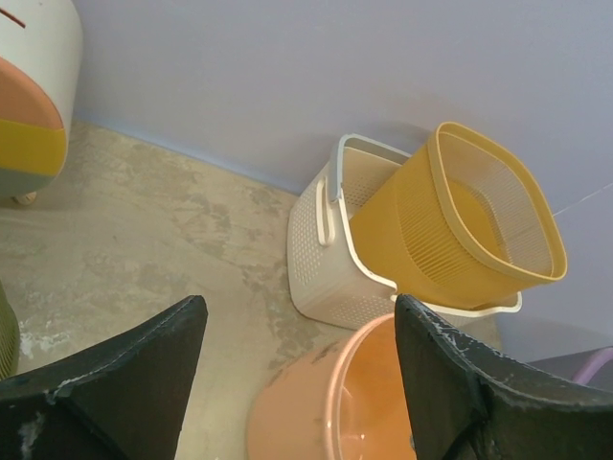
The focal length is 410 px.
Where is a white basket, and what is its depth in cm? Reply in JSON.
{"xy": [343, 296], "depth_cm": 60.5}
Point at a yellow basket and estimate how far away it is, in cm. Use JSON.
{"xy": [456, 234], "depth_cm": 51.5}
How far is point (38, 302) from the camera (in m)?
0.49
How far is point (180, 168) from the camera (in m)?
0.70
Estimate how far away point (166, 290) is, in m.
0.58
